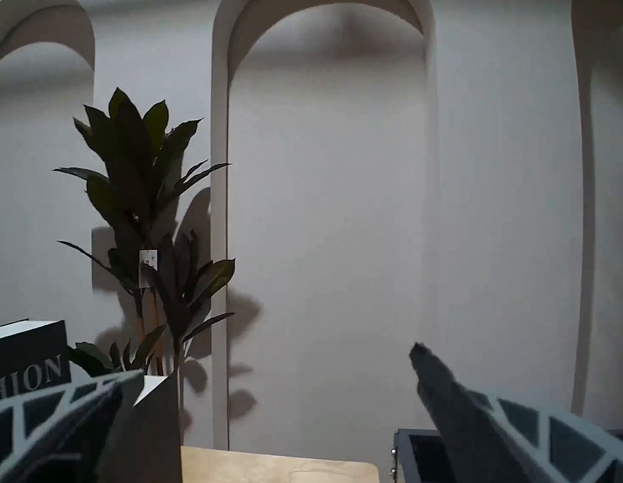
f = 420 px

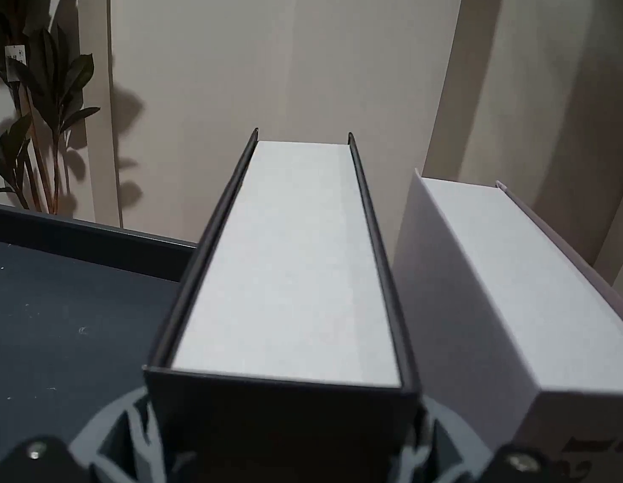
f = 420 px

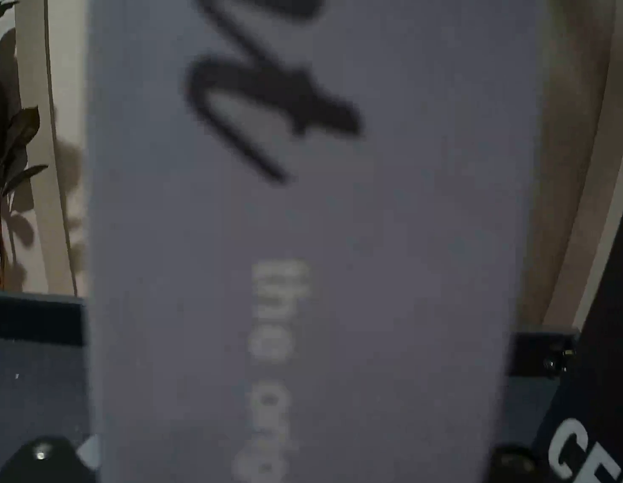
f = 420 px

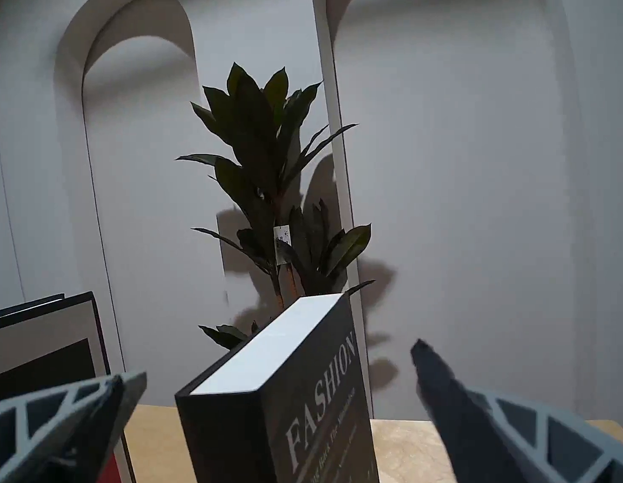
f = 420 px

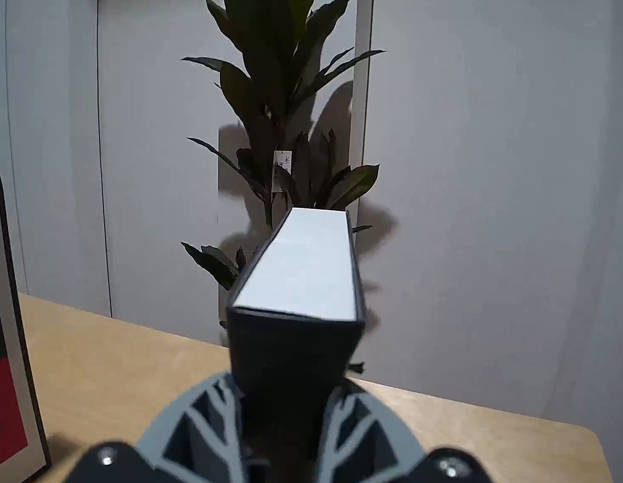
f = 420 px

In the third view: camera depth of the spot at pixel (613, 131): 142cm.
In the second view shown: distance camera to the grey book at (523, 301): 12cm.
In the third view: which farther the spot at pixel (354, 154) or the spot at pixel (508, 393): The spot at pixel (508, 393).
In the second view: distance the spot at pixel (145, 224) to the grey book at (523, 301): 198cm.
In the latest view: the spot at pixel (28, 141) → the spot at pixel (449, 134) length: 188cm.
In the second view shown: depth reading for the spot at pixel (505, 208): 19cm.
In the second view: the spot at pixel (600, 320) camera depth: 11cm.
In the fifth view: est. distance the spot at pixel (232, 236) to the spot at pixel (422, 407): 118cm.
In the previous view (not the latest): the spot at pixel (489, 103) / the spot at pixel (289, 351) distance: 154cm.
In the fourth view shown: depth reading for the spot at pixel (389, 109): 157cm.
